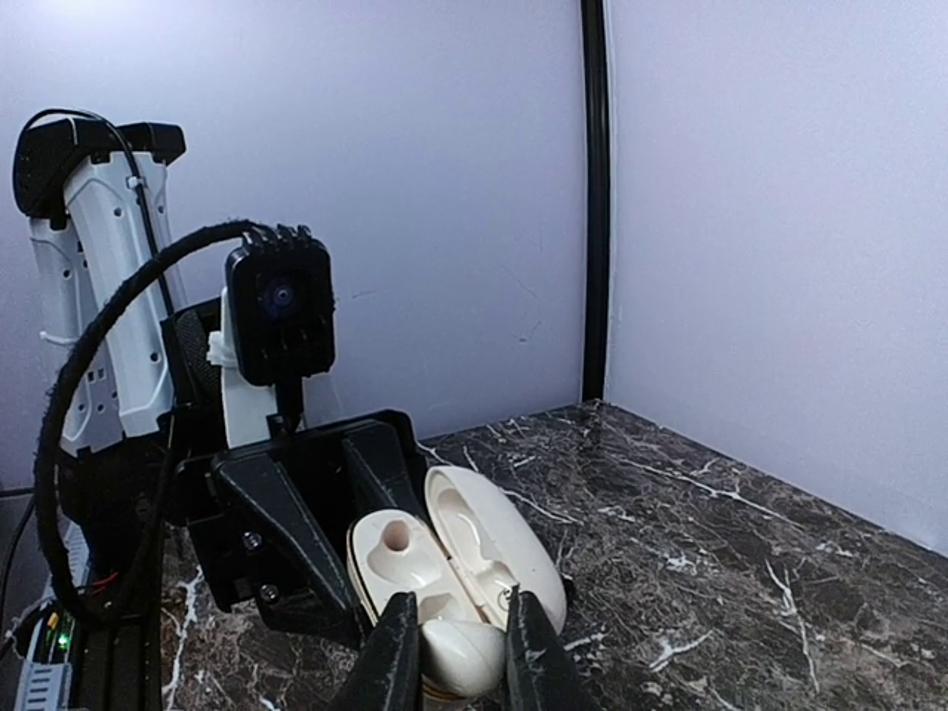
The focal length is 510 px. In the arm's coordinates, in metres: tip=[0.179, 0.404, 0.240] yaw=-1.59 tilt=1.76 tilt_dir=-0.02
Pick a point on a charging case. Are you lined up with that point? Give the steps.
Charging case: at (462, 566)
Spot straight below the gripper: below the picture
Offset right in the picture ≈ 0.000 m
Offset up in the picture ≈ 0.023 m
Picture right, in the arm's axes = (cos(yaw), sin(yaw)) = (cos(-1.59), sin(-1.59)) = (-0.019, -1.000)
Picture up, in the arm's axes = (-sin(yaw), cos(yaw)) = (1.000, -0.019)
Move = offset right × picture right + offset up × picture up = 0.000 × (-0.019, -1.000) + 0.023 × (1.000, -0.019) = (0.023, 0.000) m
Target = tip + move = (0.179, 0.404) + (0.023, 0.000) = (0.202, 0.404) m
Length of the move = √(0.023² + 0.000²) = 0.023 m
Lined up (within 0.02 m)? 0.023 ≥ 0.02, so no
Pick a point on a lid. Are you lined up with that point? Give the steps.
Lid: at (498, 554)
Spot straight below the gripper: below the picture
Offset right in the picture ≈ 0.008 m
Offset up in the picture ≈ 0.015 m
Picture right, in the arm's axes = (cos(yaw), sin(yaw)) = (cos(-1.59), sin(-1.59)) = (-0.019, -1.000)
Picture up, in the arm's axes = (-sin(yaw), cos(yaw)) = (1.000, -0.019)
Move = offset right × picture right + offset up × picture up = 0.008 × (-0.019, -1.000) + 0.015 × (1.000, -0.019) = (0.015, -0.008) m
Target = tip + move = (0.179, 0.404) + (0.015, -0.008) = (0.194, 0.396) m
Length of the move = √(0.015² + (-0.008)²) = 0.017 m
Lined up (within 0.02 m)? 0.017 < 0.02, so yes
